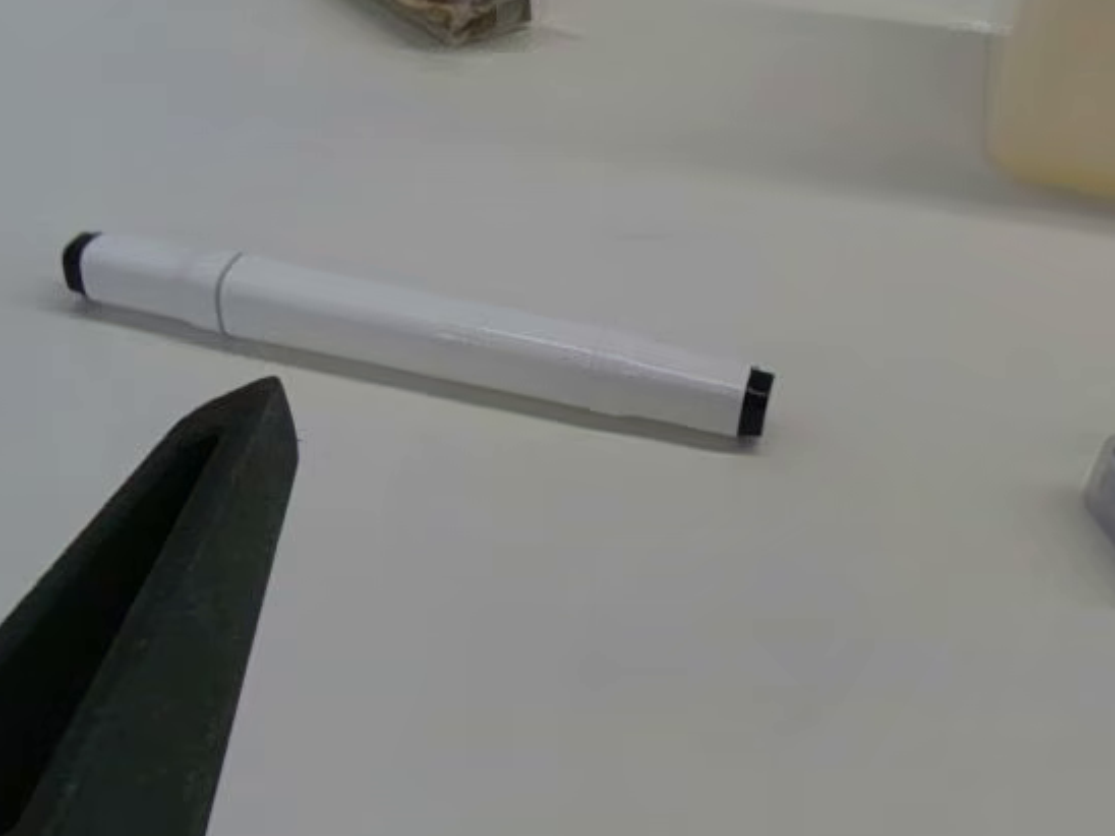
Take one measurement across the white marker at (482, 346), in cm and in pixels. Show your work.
True size: about 15.3 cm
Endpoints: (62, 259), (765, 406)
Size in pixels = sqrt((765 - 62)^2 + (406 - 259)^2) = 718 px
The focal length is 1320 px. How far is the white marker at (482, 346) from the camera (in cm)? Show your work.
Distance from the camera = focal length * true size / size in pixels = 1320 * 15.3 / 718 = 28.1 cm
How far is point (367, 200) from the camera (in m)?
0.33
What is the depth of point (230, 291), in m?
0.28
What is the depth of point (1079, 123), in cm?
36.3
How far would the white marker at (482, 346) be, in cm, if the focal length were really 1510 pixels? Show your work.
Distance from the camera = focal length * true size / size in pixels = 1510 * 15.3 / 718 = 32.2 cm
